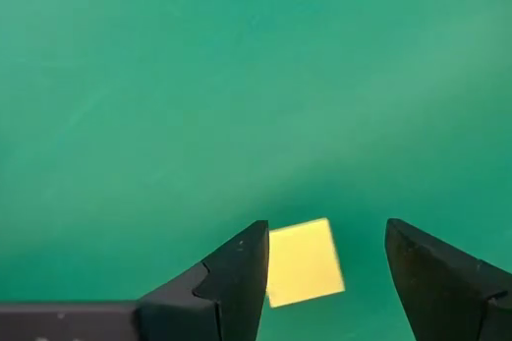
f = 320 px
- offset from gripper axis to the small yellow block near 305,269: Left by 0.2 in and down by 0.9 in.
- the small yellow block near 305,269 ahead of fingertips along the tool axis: 0.6 in.
